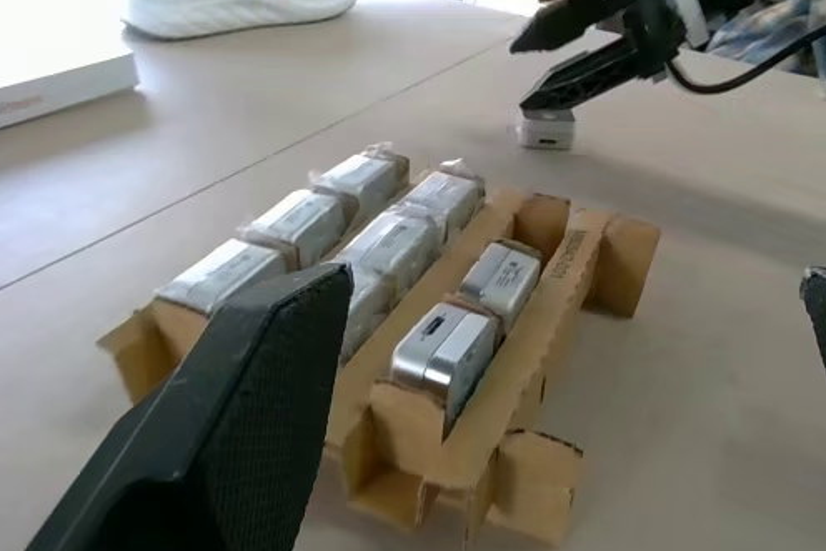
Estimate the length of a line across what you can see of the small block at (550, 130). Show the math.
Real span ≈ 4.0 cm
Edges: (517, 130), (573, 130)
Apparent span = 573 - 517 = 56 px
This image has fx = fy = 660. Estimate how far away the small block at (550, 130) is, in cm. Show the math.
Depth = focal length * real span / apparent span = 660 * 4.0 / 56 = 47.1 cm
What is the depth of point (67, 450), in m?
0.214
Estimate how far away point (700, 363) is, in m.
0.293
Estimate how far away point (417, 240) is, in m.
0.271
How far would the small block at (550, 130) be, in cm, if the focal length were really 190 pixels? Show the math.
Depth = focal length * real span / apparent span = 190 * 4.0 / 56 = 13.6 cm
